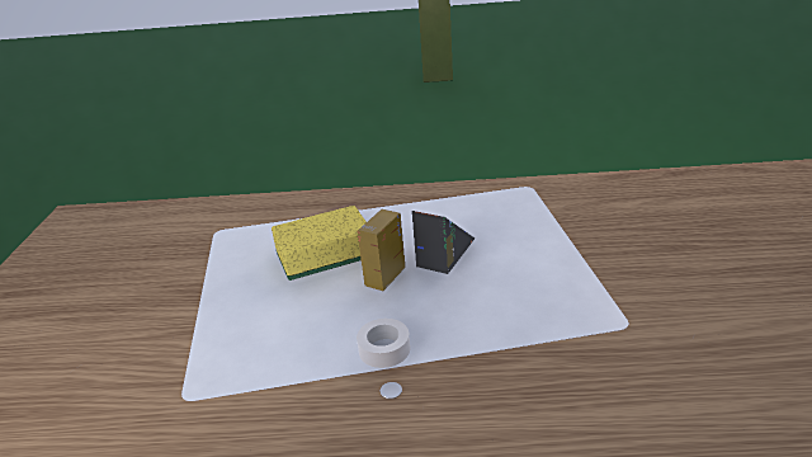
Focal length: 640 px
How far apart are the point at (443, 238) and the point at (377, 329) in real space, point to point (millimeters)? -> 136
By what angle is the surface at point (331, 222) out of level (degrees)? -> 0
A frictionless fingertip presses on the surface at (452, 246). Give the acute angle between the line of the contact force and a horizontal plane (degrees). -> 0
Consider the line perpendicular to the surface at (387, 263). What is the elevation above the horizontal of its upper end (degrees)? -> 0
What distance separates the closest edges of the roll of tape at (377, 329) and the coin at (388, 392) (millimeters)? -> 21
